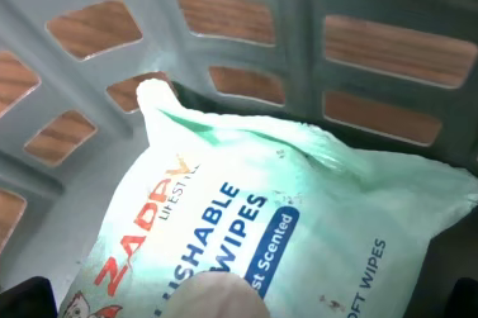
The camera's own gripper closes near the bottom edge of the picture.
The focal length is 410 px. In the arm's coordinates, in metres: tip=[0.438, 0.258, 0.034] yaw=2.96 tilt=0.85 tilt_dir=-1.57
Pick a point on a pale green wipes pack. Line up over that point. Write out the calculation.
Pale green wipes pack: at (249, 199)
Spot straight below the gripper: (243, 303)
Offset right in the picture ~ 0.006 m
Offset up in the picture ~ 0.019 m
Picture right, in the arm's axes = (cos(yaw), sin(yaw)) = (cos(2.96), sin(2.96)) = (-0.984, 0.181)
Picture up, in the arm's axes = (-sin(yaw), cos(yaw)) = (-0.181, -0.984)
Move = offset right * picture right + offset up * picture up = 0.006 * (-0.984, 0.181) + 0.019 * (-0.181, -0.984) = (-0.009, -0.018) m
New position = tip + move = (0.438, 0.258) + (-0.009, -0.018) = (0.429, 0.240) m
Distance to move = sqrt((-0.009)**2 + (-0.018)**2) = 0.02012 m
Lined up already (within 0.02 m)? 0.02012 >= 0.02, so no
